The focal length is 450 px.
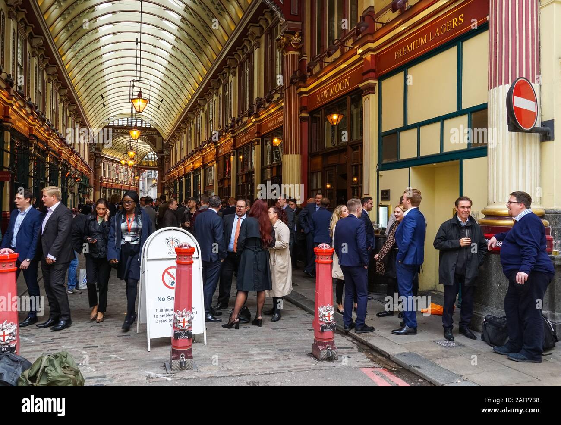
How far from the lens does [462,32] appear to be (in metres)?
7.47

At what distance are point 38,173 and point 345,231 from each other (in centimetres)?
1562

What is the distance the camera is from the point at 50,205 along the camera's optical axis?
6582 millimetres

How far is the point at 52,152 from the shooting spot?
23359mm

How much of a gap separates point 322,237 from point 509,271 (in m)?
5.16

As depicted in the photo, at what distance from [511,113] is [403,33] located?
4.25m

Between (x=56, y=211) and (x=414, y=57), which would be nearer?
(x=56, y=211)

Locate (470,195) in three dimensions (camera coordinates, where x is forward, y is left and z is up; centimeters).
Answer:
(735, -309, 27)

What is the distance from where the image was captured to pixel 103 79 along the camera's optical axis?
126ft

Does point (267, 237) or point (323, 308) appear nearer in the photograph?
point (323, 308)

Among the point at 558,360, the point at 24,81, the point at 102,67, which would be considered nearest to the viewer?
the point at 558,360

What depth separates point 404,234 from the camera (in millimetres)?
6008

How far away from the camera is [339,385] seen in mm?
4238

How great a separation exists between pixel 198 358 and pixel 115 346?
1.18 metres

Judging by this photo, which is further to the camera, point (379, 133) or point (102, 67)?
point (102, 67)

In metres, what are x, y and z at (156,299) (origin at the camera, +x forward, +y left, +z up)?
(5.55, 1.52, -1.07)

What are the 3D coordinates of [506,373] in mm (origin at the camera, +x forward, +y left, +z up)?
(4508, -2255, -1604)

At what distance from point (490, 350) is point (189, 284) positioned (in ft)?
11.7

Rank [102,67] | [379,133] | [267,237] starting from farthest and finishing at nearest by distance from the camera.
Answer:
[102,67], [379,133], [267,237]

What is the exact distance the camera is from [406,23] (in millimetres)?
8922

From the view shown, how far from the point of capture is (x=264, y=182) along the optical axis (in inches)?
727

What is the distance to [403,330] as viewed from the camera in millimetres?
5992

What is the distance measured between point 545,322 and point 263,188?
13.8m
